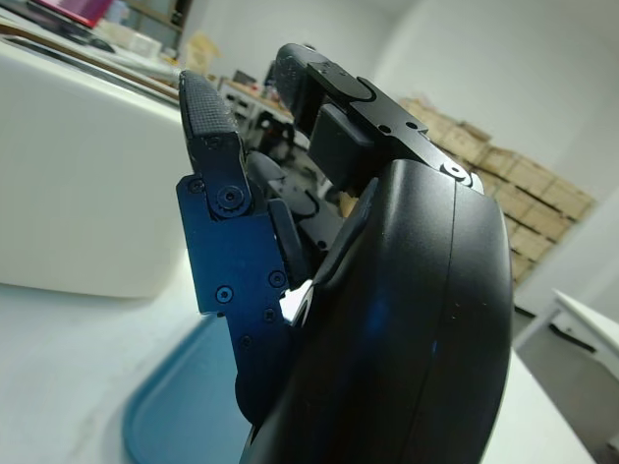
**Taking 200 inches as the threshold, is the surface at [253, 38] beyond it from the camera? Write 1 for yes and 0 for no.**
0

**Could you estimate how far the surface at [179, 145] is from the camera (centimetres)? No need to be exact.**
20 centimetres

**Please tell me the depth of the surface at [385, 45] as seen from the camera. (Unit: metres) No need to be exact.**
2.99 metres

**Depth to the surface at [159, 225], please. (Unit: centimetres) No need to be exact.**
22 centimetres

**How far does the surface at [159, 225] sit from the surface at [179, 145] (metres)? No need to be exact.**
0.07 metres

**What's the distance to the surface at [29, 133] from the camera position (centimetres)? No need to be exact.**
16 centimetres

